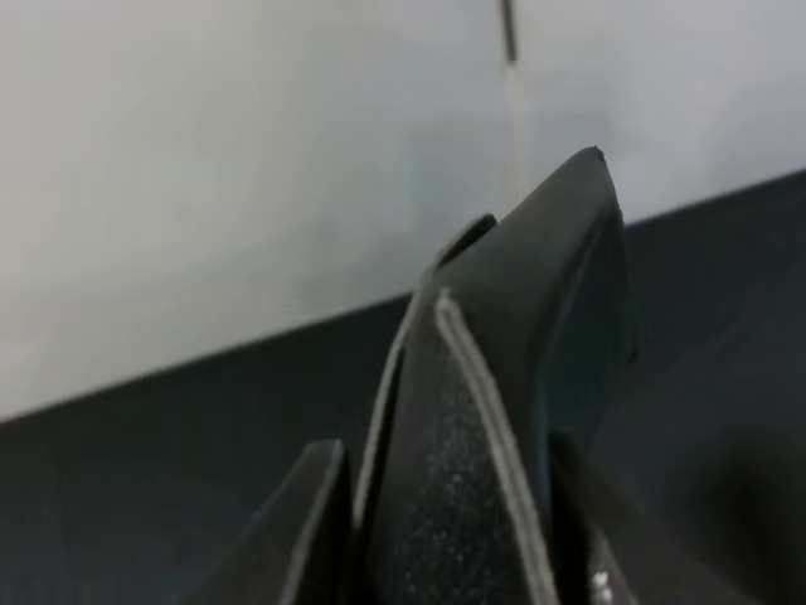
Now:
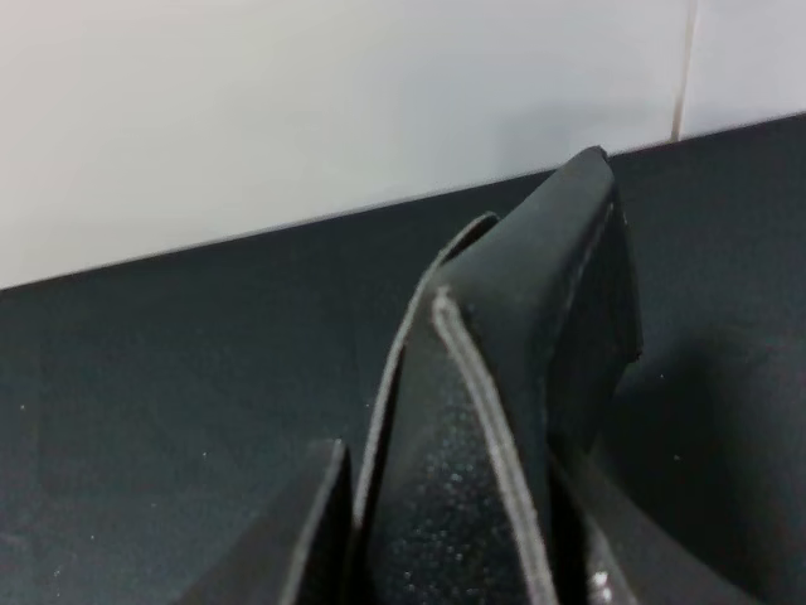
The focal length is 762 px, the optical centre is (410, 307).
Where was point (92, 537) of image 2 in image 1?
out of view
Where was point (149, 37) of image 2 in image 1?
[123, 261]
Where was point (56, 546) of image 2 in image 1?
out of view
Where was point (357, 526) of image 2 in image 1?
on the gripper
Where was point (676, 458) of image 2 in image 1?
hidden
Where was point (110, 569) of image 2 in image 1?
out of view
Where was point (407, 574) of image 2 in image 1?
on the gripper
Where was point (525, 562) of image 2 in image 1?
on the gripper
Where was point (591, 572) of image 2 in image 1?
on the gripper
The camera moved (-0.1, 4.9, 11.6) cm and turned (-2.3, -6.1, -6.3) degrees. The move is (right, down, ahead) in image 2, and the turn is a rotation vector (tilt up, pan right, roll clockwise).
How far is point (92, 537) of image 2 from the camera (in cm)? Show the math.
In image 1: out of view, so can't triangulate
Depth by eye ≈ 30.1 cm
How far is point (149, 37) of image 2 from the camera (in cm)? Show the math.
In image 1: (123, 261)
Lens distortion: small
Without the rotation = (123, 261) rotated by (2.3, 6.1, 6.3) degrees = (219, 206)
Disparity in y = 206 − 37 = 169 px
Pixels from centre = 206 − 307 = -101 px
Depth = (focal length × move down − pixels from centre × move ahead) / disparity = (762 × 4.9 − (-101) × 11.6) / 169 = (3733.8 − (-1171.6)) / 169 = 4905.4 / 169 = 29.0 cm
